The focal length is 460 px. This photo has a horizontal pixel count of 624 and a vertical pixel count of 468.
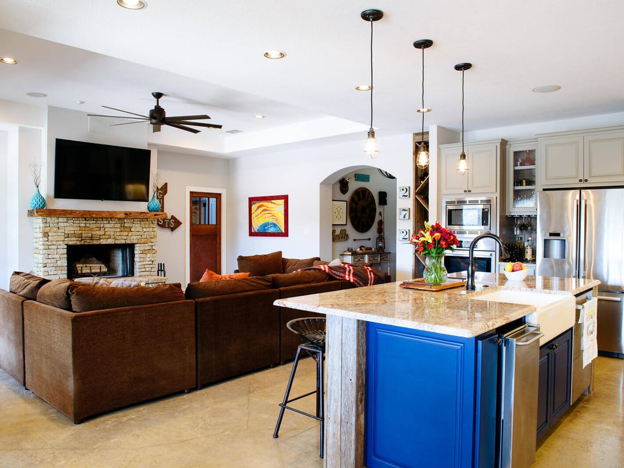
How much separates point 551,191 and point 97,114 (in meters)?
5.96

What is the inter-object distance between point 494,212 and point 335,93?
257 cm

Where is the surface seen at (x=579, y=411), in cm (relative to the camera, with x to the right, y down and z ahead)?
(189, 126, 324)

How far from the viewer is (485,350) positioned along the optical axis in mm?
2032

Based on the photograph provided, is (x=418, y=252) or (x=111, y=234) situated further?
(x=111, y=234)

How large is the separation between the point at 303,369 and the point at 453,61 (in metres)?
2.90

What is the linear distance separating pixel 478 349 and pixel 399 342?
0.38 m

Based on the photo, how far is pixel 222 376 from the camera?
3.76 metres

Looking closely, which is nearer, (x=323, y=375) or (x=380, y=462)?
(x=380, y=462)

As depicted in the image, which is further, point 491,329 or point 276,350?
point 276,350

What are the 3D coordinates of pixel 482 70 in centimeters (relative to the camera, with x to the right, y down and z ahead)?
(143, -136, 383)

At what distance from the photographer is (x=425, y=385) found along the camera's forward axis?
2.16 meters

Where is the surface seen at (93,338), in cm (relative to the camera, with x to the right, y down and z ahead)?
(-143, 69, 303)

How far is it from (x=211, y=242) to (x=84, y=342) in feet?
19.7

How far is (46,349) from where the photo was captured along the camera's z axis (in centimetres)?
322

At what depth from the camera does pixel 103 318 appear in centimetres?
308

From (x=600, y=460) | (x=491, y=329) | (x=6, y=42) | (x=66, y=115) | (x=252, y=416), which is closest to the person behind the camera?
(x=491, y=329)

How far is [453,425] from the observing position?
6.77 ft

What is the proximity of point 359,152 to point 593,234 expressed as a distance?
139 inches

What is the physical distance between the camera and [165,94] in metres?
5.69

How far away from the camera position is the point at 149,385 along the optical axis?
3.31 meters

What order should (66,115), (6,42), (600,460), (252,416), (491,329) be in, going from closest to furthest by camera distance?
(491,329) < (600,460) < (252,416) < (6,42) < (66,115)

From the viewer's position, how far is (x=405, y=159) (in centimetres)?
659
